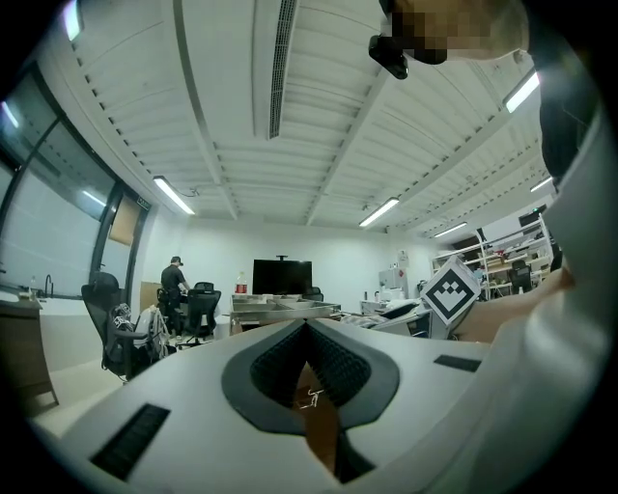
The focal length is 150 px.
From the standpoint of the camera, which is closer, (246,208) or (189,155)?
(189,155)

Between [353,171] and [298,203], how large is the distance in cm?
139.5

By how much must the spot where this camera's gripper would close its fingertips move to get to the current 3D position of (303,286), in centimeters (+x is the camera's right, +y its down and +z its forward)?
(-11.1, 79.9, 297.0)

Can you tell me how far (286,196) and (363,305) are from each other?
125.16 inches

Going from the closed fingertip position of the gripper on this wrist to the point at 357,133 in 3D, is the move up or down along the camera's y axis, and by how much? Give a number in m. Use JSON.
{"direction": "up", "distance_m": 1.361}

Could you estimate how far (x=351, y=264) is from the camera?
148.58 inches

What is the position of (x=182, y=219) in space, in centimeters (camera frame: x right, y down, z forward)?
(-315.2, -68.2, 293.5)

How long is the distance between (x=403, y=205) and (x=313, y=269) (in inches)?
102.59

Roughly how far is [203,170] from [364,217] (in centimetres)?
382.7

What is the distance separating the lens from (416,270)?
419.0 centimetres

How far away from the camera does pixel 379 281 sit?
12.446 feet

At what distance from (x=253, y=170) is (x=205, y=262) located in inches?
92.43

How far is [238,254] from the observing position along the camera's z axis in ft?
10.549

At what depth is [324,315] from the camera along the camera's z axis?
540 millimetres

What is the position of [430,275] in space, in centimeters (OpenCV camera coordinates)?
(438.5, 103.8, 431.1)

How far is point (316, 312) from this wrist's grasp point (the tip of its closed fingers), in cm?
47.3

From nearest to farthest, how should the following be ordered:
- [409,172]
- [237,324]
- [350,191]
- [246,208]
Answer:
1. [237,324]
2. [409,172]
3. [350,191]
4. [246,208]

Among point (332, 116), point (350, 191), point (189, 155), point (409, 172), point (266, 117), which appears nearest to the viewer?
point (266, 117)

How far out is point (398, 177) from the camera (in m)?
2.284

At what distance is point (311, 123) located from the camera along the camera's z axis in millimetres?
1454

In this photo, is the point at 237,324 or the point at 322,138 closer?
the point at 237,324

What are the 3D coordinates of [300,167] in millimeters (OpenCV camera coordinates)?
(-123, -1275, 2163)

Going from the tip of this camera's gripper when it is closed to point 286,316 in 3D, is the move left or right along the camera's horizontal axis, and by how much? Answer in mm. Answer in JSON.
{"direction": "left", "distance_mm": 83}

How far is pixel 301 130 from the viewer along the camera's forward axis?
153.7cm

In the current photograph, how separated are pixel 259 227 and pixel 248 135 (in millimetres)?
2437

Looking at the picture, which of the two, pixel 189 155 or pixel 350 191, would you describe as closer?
pixel 189 155

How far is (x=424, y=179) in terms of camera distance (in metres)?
2.211
